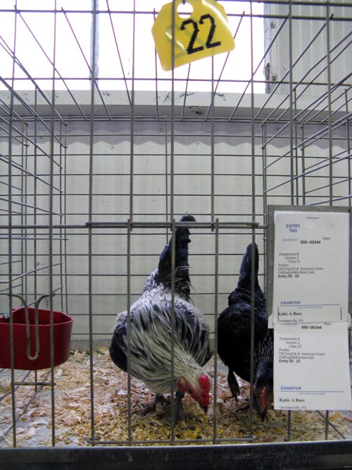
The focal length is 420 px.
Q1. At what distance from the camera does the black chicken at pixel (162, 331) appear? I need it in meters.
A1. approximately 0.565m

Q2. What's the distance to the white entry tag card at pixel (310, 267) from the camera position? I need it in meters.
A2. approximately 0.405m

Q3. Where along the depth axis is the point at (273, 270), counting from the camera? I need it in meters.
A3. approximately 0.408m

